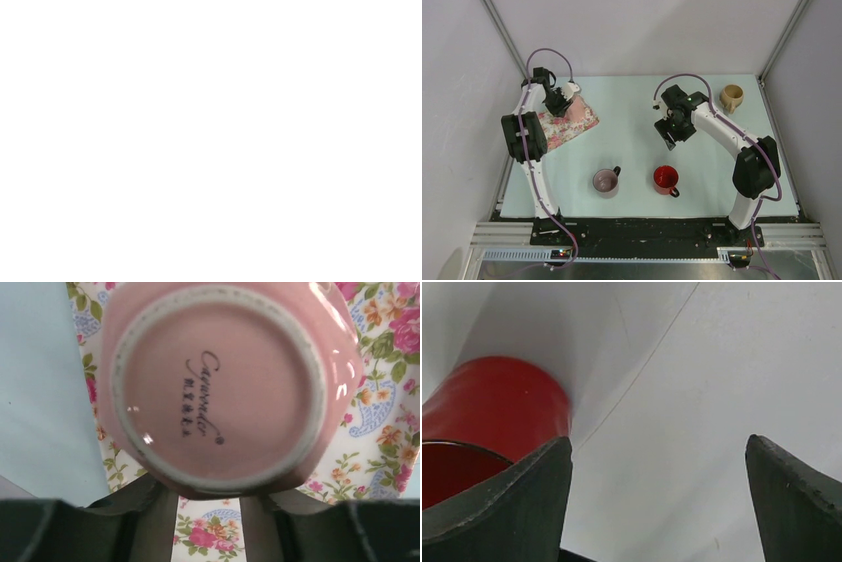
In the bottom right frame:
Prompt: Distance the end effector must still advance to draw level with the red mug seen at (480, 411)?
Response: 0.043 m

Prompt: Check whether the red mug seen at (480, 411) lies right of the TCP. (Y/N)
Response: N

